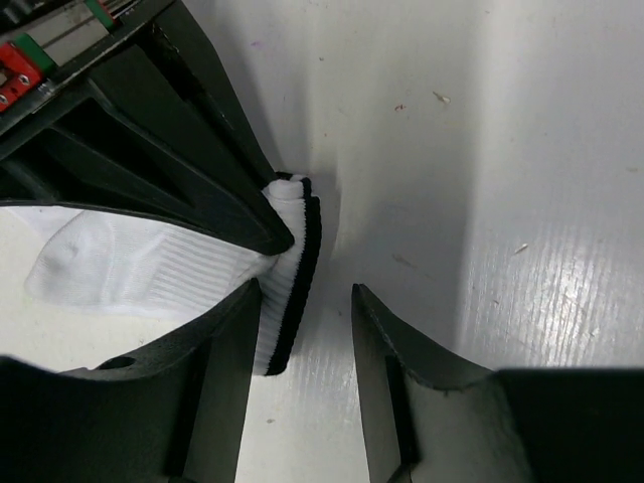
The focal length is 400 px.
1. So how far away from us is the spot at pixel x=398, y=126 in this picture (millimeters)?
142
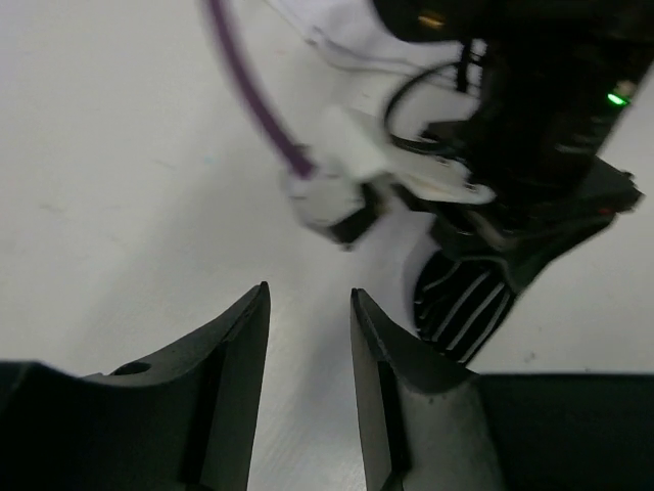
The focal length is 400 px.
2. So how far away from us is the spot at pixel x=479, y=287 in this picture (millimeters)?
264
